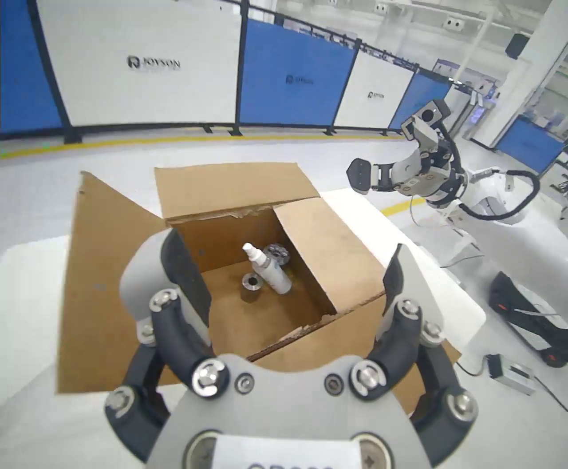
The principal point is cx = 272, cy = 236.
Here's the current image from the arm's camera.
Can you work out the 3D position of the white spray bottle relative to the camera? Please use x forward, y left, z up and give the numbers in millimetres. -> [384, 42, -57]
